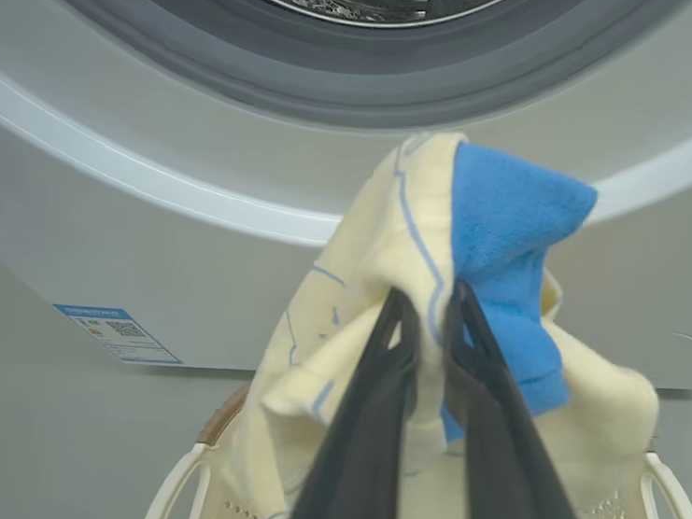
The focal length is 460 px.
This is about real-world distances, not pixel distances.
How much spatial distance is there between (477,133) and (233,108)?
0.126 metres

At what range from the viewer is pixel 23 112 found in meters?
0.254

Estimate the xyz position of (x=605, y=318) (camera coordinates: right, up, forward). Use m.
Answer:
(0.189, -0.045, 0.310)

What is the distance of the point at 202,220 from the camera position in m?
0.290

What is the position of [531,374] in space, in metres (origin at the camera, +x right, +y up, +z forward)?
(0.042, -0.027, 0.101)

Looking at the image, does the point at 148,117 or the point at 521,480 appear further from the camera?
the point at 148,117

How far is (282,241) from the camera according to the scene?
0.293m

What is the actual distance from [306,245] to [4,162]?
16.7cm

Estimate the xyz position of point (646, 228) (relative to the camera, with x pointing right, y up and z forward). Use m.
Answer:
(0.166, 0.016, 0.228)

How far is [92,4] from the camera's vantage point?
0.678ft

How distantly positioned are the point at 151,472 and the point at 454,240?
1.522 feet

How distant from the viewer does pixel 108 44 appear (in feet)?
0.730

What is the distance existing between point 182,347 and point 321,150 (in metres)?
0.274

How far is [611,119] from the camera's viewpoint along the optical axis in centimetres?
20.1

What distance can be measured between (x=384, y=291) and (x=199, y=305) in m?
0.309

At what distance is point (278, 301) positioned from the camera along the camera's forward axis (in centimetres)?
35.6

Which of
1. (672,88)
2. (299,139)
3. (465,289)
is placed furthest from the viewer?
(299,139)

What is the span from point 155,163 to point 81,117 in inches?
1.63

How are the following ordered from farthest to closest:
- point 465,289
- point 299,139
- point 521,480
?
1. point 299,139
2. point 465,289
3. point 521,480

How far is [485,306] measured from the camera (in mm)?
102

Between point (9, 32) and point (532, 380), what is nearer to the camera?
point (532, 380)

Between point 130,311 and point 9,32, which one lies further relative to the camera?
point 130,311

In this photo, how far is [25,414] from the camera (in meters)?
0.514
